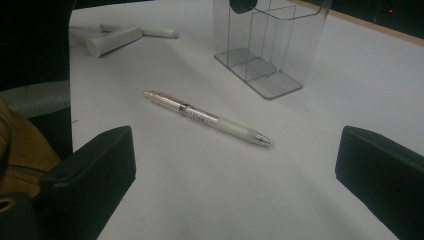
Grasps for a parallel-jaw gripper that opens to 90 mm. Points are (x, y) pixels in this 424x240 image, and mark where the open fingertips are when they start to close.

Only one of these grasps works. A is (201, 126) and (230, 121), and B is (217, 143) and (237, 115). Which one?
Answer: B

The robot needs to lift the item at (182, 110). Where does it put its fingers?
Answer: [[190, 132], [217, 107]]

